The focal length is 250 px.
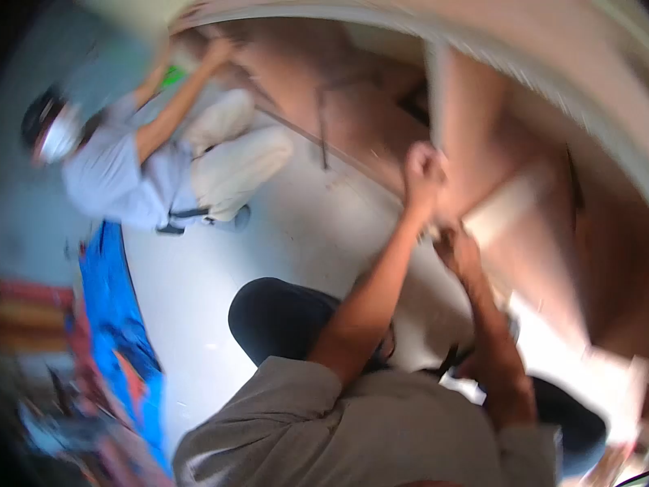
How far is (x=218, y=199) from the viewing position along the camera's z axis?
0.779 metres

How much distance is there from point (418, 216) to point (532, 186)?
1.436ft

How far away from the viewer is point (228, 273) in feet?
3.431

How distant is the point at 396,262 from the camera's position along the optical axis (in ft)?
1.304

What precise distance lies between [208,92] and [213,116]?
0.463ft

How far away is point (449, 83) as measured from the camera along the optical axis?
0.681ft

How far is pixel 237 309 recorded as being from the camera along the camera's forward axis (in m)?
0.387

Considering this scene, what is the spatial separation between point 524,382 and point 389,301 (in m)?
0.281

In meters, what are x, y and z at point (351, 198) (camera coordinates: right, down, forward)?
(0.090, -0.153, 0.834)

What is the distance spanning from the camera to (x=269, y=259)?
92.4 cm

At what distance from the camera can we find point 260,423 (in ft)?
0.624

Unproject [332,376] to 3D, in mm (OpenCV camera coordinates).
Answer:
(7, 172, 291)

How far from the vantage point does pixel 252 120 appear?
96.1 cm

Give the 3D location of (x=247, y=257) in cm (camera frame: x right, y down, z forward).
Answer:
(-30.9, 5.5, 97.4)

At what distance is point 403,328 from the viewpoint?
720mm

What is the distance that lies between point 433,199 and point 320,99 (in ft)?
2.189

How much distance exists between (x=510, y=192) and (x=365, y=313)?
530 millimetres
